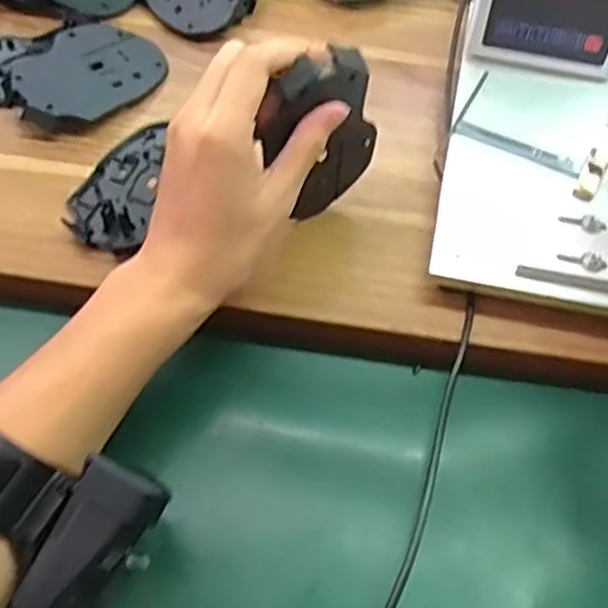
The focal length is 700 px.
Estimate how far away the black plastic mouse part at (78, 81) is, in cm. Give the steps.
Edges: (23, 114), (159, 47)
Actual size ≈ 10.7 cm
Size in pixels = √((159 - 23)² + (114 - 47)²) = 152 px
Depth = focal length × actual size / size in pixels = 700 × 10.7 / 152 = 49.3 cm
